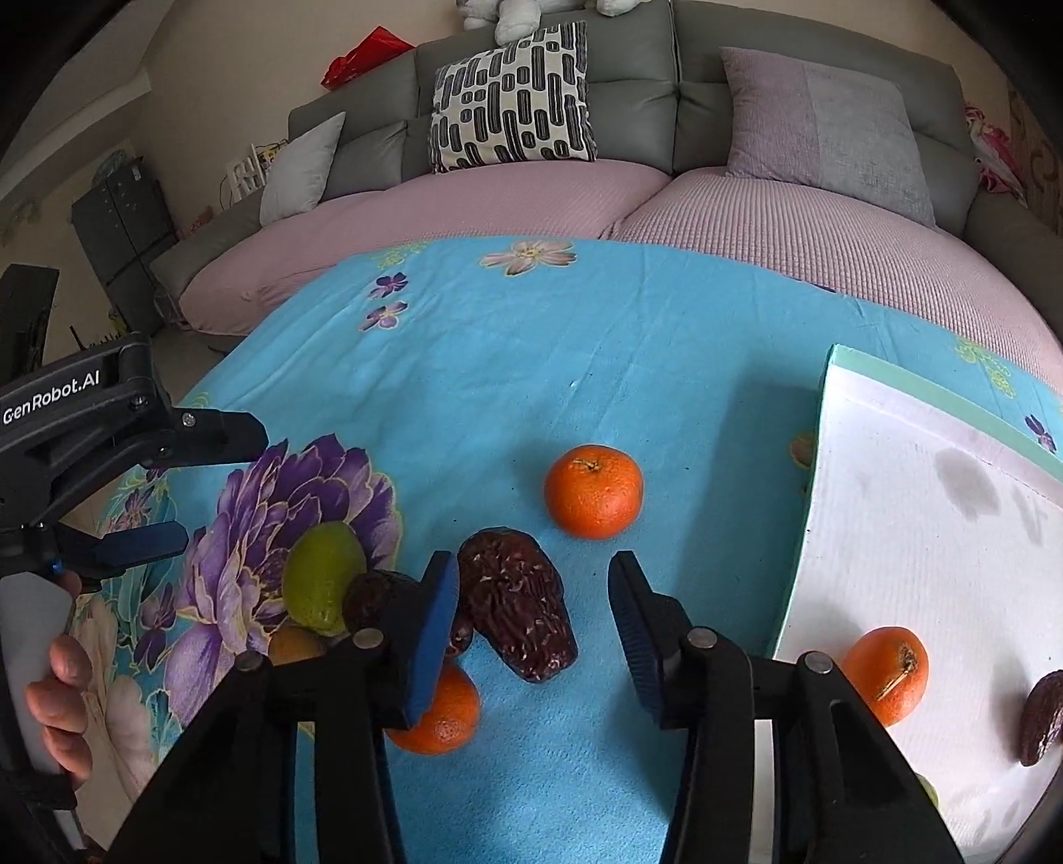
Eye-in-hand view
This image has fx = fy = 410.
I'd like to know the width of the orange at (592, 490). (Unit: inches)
1.5 inches
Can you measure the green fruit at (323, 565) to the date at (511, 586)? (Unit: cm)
7.9 centimeters
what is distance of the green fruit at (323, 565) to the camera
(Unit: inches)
5.7 inches
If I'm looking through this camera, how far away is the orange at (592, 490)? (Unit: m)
0.147 meters
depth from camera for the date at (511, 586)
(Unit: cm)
12.6 centimeters
